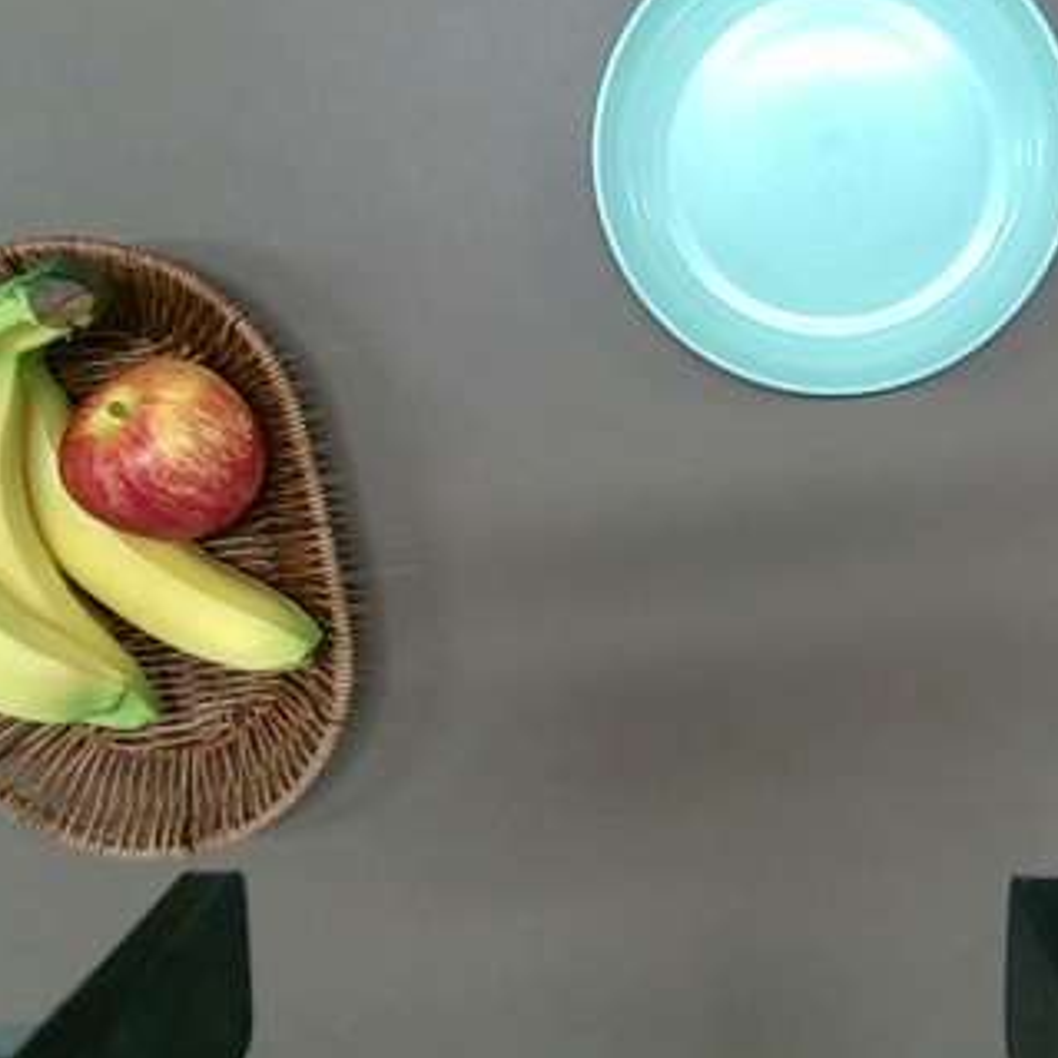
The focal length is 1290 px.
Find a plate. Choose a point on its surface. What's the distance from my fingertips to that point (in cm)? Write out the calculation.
Where the fingertips would meet: at (632, 905), depth ≈ 16.4 cm
Plate: at (837, 150), depth ≈ 54.4 cm
Forward = object depth - fingertip depth = 54.4 - 16.4 = 38.0 cm
Right of the fingertips ≈ 6.3 cm
Down from the fingertips ≈ -17.6 cm
Total distance = √(forward² + right² + down²) = √(38.0² + 6.3² + (-17.6)²) = 42.3 cm
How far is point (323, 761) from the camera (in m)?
0.565
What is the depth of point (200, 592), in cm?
53.8
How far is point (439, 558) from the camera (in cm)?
58.3
